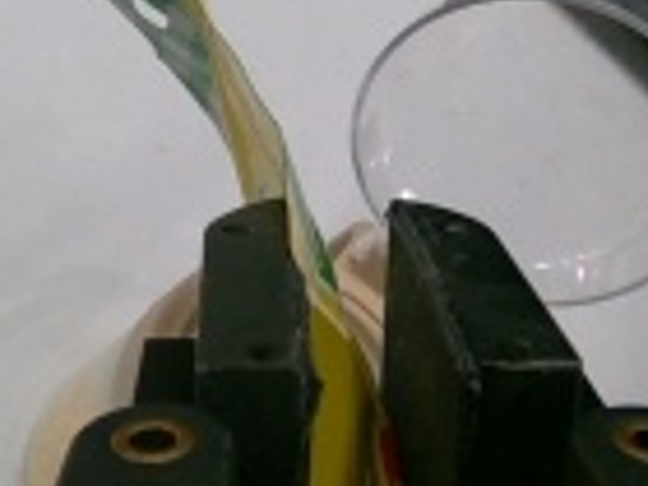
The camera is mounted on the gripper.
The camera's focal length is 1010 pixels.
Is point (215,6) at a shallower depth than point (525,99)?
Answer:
no
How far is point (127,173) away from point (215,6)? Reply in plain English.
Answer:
The actual distance between point (127,173) and point (215,6) is close to 87 millimeters.
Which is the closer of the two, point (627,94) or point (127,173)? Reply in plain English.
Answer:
Looking at point (627,94) and point (127,173), what sits nearer the lens is point (627,94).
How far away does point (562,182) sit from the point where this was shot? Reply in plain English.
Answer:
Point (562,182) sits 236 millimeters from the camera.
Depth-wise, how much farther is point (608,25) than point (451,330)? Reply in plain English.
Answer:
Along the optical axis, point (608,25) is offset behind point (451,330) by 120 millimeters.
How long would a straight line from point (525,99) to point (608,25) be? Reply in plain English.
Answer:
The Euclidean distance from point (525,99) to point (608,25) measures 27 millimeters.
